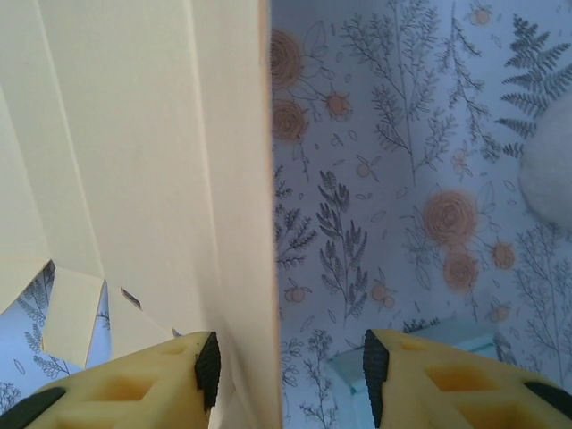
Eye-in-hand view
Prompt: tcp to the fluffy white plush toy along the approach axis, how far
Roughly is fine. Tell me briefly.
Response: 149mm in the pointing direction.

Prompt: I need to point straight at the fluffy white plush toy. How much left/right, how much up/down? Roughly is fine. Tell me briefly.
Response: 169mm to the right and 10mm up should do it.

